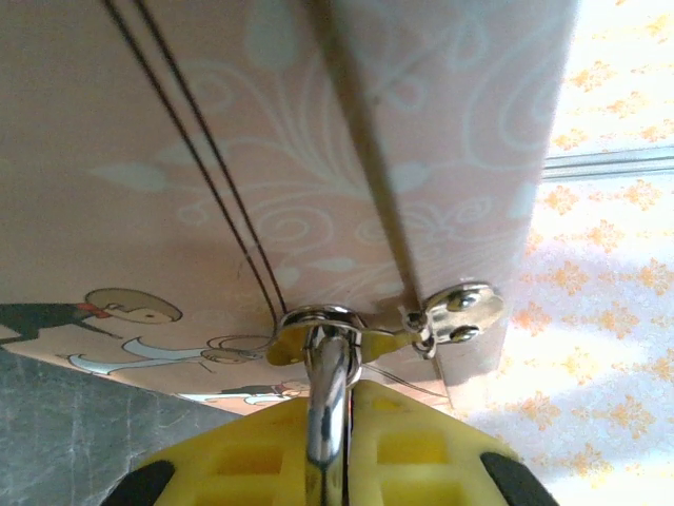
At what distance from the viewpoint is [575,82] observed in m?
0.568

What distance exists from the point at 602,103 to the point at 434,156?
0.712 m

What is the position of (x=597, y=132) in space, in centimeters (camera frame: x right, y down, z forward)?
(42.9, -19.6, 66.3)

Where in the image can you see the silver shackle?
(325, 401)

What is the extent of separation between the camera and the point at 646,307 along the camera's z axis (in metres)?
0.642

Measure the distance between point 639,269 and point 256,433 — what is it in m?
0.780

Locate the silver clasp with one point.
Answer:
(459, 310)

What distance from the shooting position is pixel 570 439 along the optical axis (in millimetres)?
615

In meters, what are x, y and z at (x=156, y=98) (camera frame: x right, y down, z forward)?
(-0.016, -0.014, 0.036)

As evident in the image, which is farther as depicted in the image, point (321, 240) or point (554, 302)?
point (554, 302)

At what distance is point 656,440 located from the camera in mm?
585

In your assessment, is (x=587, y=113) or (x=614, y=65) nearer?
(x=614, y=65)

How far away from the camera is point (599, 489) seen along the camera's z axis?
1.922 feet

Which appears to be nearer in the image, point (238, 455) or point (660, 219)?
point (238, 455)

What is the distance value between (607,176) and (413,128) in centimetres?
83.3

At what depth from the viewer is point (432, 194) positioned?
1.93 inches

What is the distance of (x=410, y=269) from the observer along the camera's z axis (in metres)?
0.062

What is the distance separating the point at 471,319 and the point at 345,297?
2.6 cm

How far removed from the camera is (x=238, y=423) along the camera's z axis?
0.242ft
